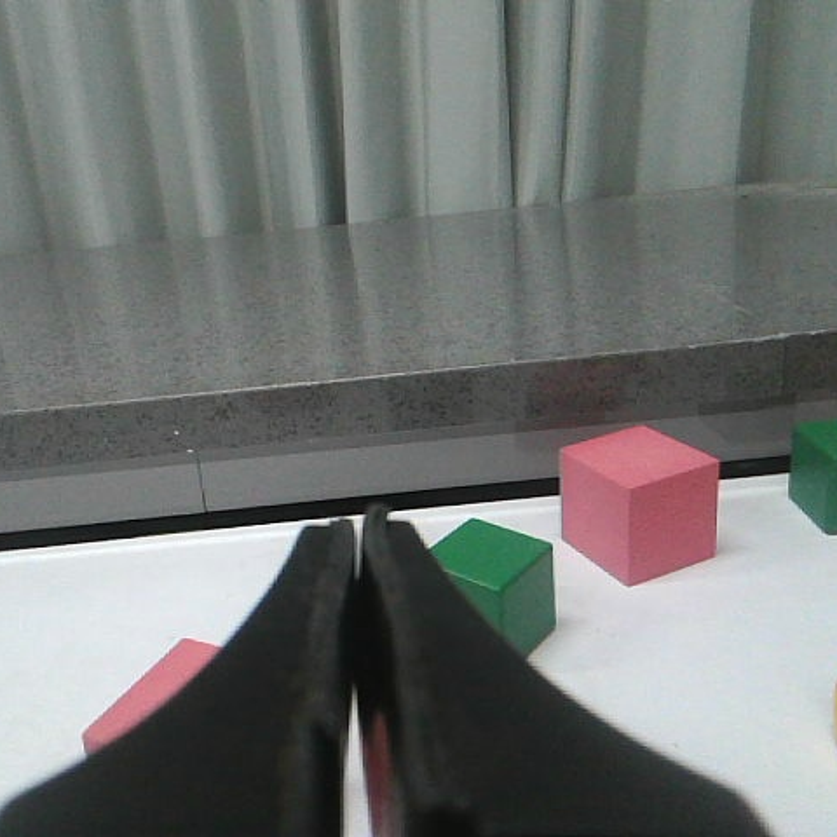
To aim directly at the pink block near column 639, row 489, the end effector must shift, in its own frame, down.
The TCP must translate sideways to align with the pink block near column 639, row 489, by 6 inches right.
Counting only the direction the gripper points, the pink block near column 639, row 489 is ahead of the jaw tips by 12 inches.
